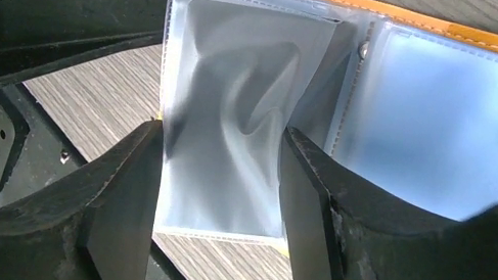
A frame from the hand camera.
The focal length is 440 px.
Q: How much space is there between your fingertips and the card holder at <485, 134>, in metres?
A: Measured at the fingertips, my distance to the card holder at <485, 134> is 0.080 m.
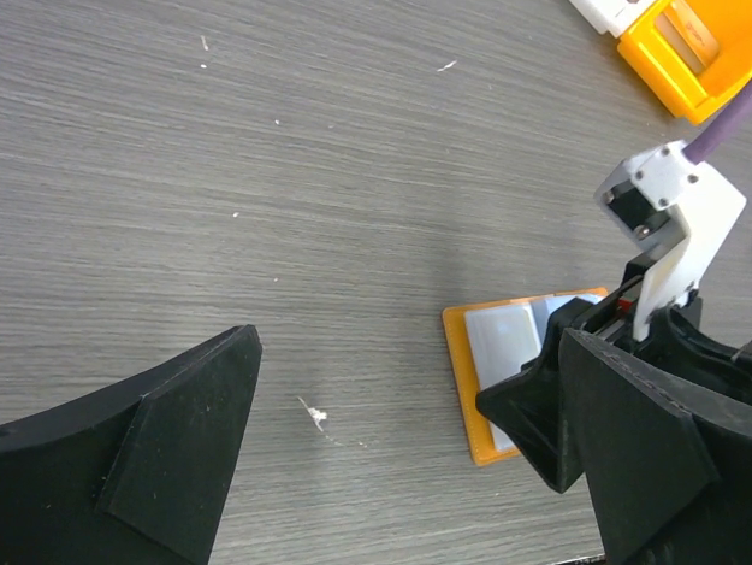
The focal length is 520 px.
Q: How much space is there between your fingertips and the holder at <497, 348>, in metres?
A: Measured at the fingertips, my distance to the holder at <497, 348> is 0.215 m.
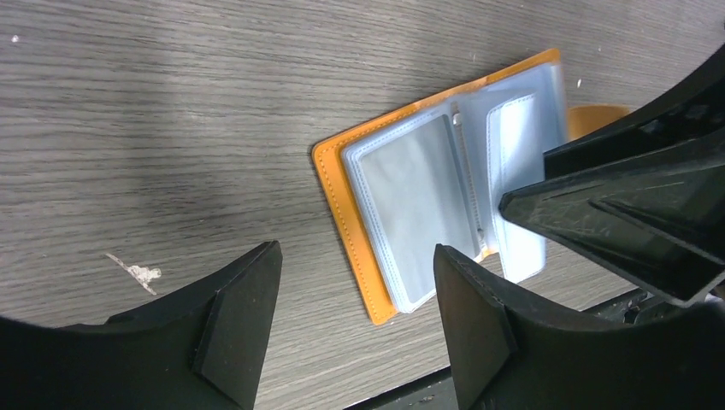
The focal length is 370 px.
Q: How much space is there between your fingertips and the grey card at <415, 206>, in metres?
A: Measured at the fingertips, my distance to the grey card at <415, 206> is 0.052 m.
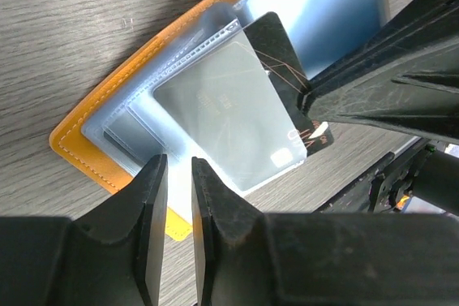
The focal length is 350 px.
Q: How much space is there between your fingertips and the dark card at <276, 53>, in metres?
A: Measured at the fingertips, my distance to the dark card at <276, 53> is 0.061 m.
